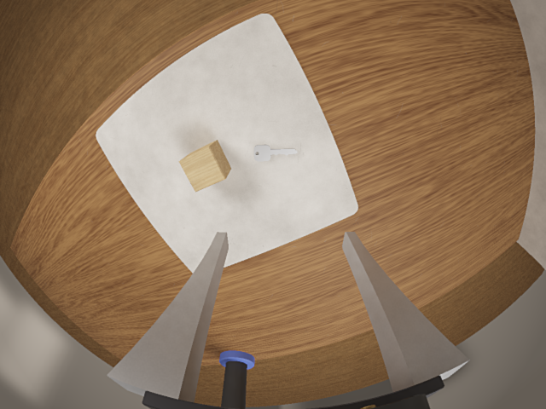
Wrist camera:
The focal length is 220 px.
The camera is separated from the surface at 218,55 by 7.4 inches.
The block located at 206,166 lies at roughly 8.1 inches from the camera.
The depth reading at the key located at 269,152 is 9.2 inches.
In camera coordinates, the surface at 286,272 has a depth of 12.6 inches.
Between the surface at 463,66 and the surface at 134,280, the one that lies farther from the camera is the surface at 134,280.
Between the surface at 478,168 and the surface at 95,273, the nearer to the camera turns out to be the surface at 478,168.
